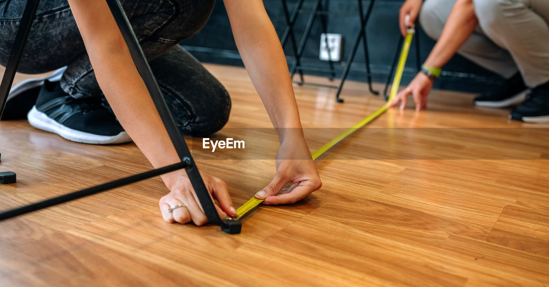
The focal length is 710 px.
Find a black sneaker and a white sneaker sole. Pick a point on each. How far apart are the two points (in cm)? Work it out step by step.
Black sneaker: pixel (76, 117), depth ≈ 157.1 cm
White sneaker sole: pixel (72, 133), depth ≈ 155.2 cm
Offset across the image ≈ 3.6 cm
Depth offset = 157.1 - 155.2 = 1.9 cm
Distance = √(offset across the image² + depth offset²) = √(3.6² + 1.9²) = 4.1 cm
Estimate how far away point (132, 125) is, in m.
1.183
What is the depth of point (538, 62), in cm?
221.4
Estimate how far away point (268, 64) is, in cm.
128.8
